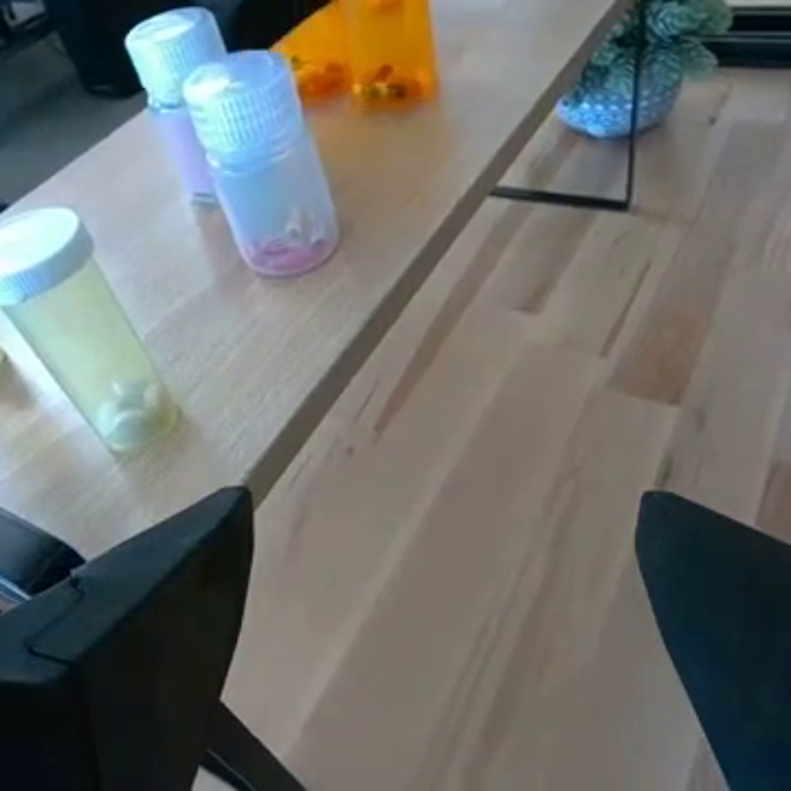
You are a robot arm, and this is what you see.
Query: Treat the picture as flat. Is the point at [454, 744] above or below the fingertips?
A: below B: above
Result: A
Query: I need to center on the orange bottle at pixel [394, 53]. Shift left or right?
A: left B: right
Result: A
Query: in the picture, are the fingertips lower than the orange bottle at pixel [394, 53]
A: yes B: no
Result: A
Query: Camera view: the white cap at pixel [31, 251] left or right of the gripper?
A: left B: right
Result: A
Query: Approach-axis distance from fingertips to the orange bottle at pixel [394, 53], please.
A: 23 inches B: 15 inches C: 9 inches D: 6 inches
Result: C
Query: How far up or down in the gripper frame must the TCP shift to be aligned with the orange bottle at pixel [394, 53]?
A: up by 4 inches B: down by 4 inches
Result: A
